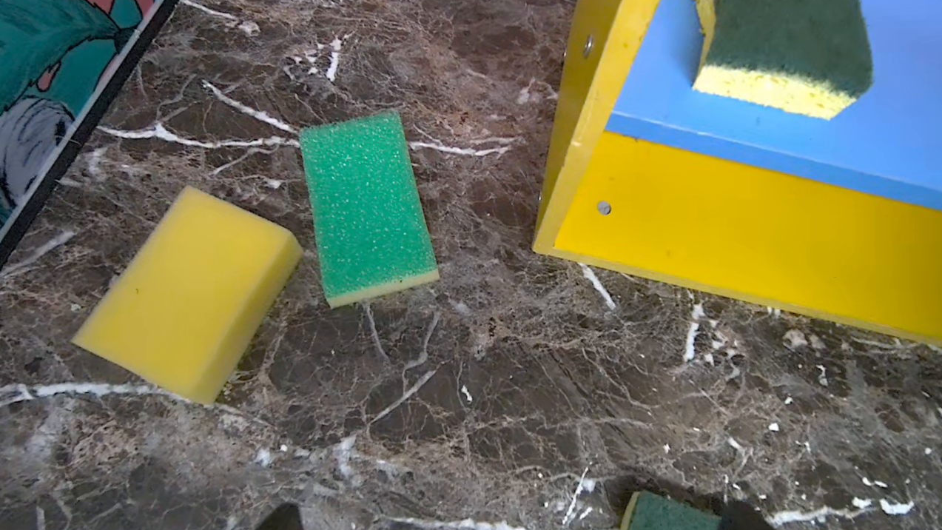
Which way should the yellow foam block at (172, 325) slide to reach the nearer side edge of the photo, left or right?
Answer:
Left.
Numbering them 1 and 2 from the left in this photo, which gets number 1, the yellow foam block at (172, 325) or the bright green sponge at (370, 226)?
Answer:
The yellow foam block.
